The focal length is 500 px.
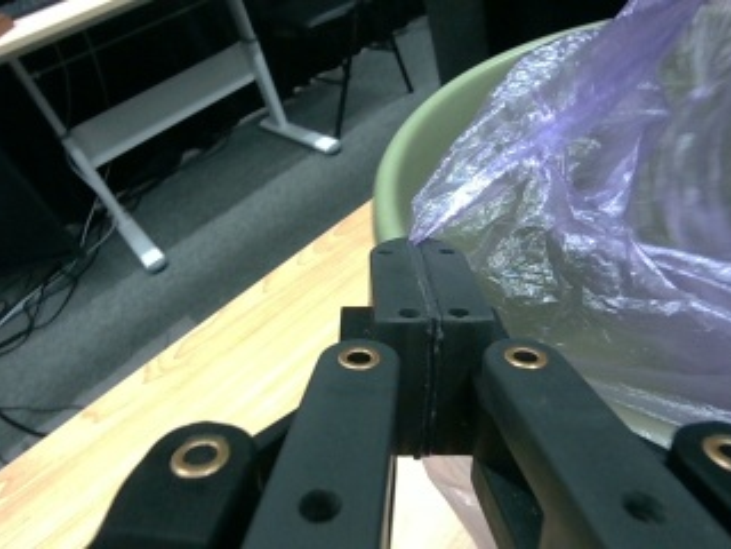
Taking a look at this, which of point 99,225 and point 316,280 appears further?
point 99,225

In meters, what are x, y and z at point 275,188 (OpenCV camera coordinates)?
(-0.327, -0.312, 1.810)

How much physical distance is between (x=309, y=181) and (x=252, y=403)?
59.09 inches

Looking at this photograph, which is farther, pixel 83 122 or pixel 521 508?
pixel 83 122

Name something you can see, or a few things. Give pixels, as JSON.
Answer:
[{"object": "bag", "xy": [663, 241]}]

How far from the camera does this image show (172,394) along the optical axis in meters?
0.38

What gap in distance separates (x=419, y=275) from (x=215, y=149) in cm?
220.8

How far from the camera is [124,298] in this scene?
154.7 cm

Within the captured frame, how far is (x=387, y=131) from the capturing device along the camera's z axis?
191.7cm

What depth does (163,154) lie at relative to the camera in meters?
2.02

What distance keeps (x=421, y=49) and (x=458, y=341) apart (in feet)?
8.10

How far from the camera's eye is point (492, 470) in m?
0.08

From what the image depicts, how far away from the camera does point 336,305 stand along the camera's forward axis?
41.4cm

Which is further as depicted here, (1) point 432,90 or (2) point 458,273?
(1) point 432,90

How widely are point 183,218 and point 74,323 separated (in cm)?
51.1

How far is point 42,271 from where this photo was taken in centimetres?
171.4

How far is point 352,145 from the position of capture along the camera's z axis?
1.91 m

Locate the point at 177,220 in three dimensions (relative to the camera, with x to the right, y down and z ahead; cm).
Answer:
(-68.2, -19.4, 180.3)
